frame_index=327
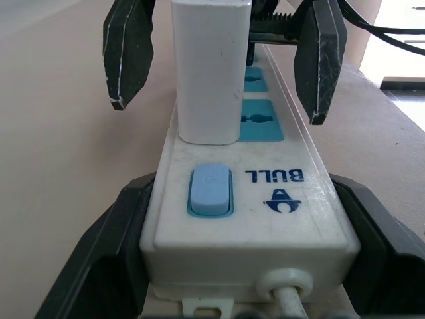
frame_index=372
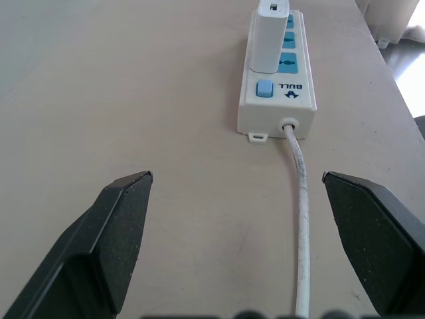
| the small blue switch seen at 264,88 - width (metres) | 0.012 |
